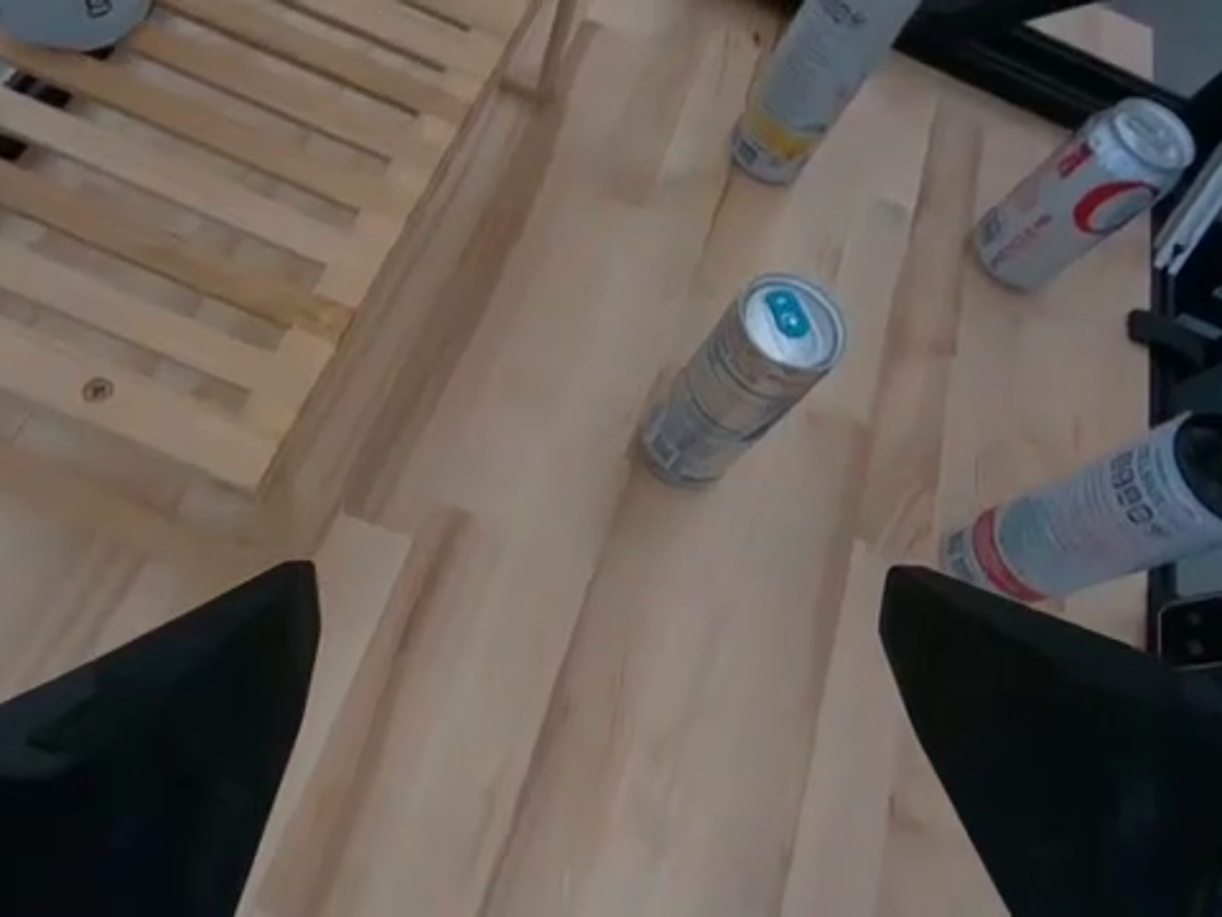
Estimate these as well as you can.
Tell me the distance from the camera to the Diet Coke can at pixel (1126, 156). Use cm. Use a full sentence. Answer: The Diet Coke can at pixel (1126, 156) is at a depth of 48.3 centimeters.
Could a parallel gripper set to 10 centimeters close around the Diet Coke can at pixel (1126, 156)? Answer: Yes.
